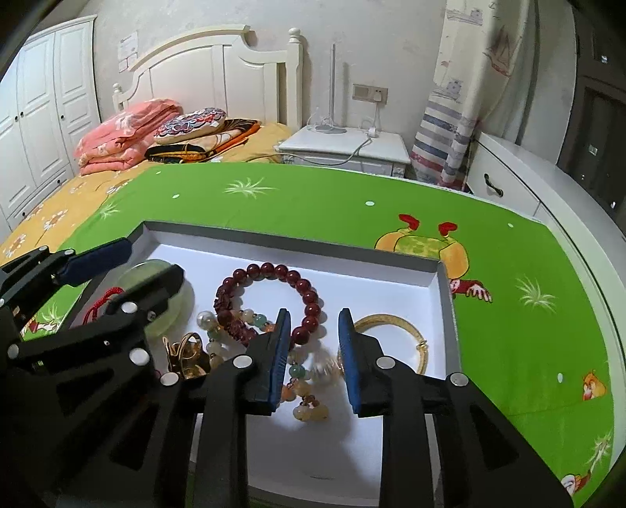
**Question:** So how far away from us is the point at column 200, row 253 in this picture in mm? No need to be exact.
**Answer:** 214 millimetres

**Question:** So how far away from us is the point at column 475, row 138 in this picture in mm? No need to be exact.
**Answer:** 584 millimetres

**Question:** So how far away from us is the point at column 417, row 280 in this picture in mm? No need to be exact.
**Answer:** 183 millimetres

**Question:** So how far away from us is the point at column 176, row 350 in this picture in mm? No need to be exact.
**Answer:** 129 millimetres

